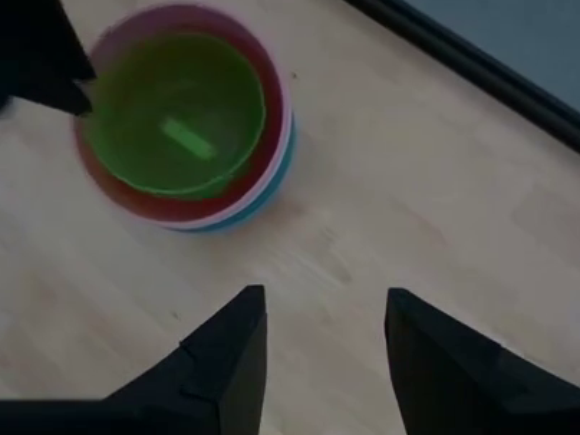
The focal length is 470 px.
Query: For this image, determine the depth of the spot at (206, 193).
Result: Approximately 0.312 metres.
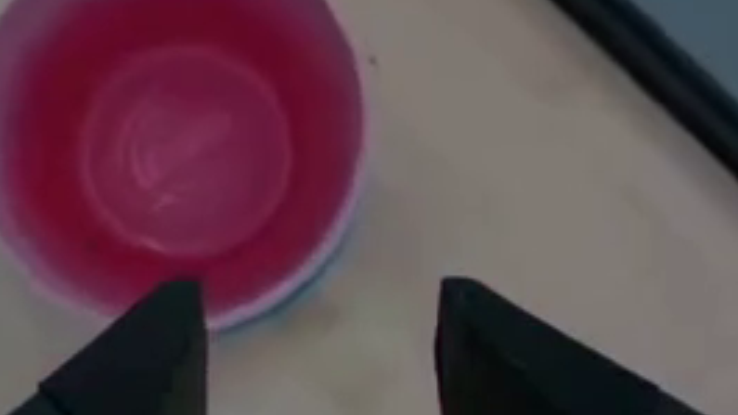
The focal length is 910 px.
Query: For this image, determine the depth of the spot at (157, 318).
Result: Approximately 0.091 metres.
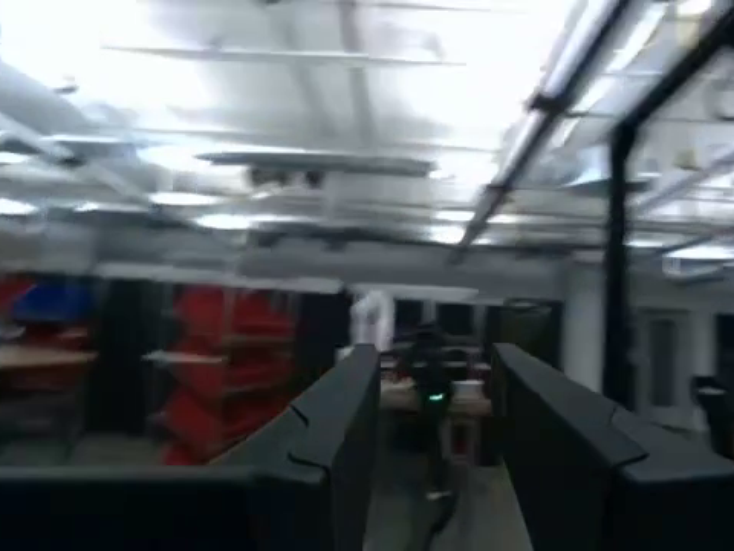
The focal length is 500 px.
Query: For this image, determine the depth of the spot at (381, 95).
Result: Approximately 3.396 metres.
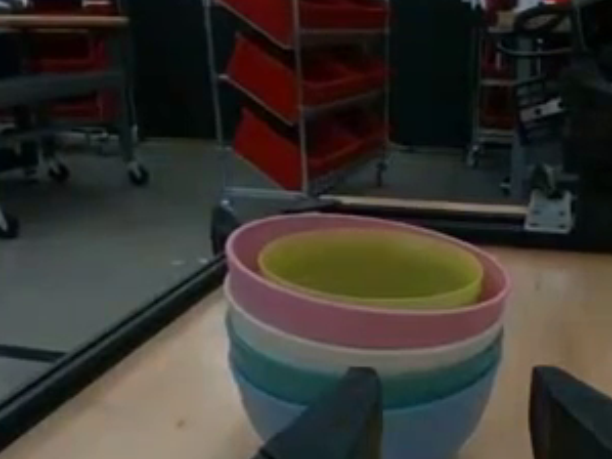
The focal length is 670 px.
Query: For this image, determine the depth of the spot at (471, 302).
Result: Approximately 0.325 metres.
